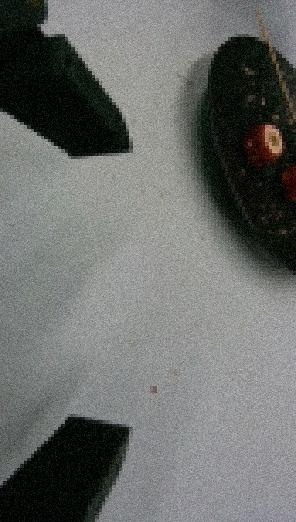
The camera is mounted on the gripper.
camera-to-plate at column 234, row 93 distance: 20.7 centimeters
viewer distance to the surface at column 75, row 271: 12.5 centimeters
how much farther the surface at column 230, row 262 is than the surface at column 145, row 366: 5.3 centimeters
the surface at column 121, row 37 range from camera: 16.8 centimeters
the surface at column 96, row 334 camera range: 12.5 centimeters
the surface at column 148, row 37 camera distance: 18.2 centimeters
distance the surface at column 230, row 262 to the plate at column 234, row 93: 13.4 centimeters
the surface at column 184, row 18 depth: 20.9 centimeters
